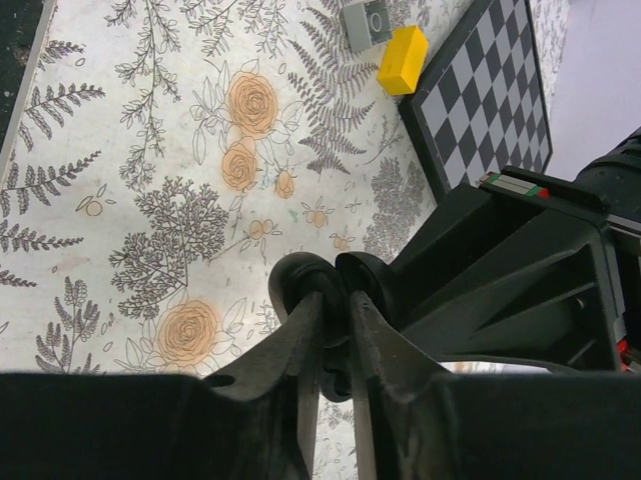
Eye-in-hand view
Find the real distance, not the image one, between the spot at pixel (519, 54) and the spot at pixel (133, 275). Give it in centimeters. About 53.4 centimeters, straight-line.
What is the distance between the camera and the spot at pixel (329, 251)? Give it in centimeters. The camera is 34.7 centimeters from the spot at pixel (329, 251).
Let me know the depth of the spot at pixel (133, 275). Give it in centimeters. I'd estimate 23.4 centimeters.
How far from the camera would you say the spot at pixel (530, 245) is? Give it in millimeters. About 150 millimeters from the camera.
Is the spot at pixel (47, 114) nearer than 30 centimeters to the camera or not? Yep
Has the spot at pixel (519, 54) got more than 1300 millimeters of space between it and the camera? Nope
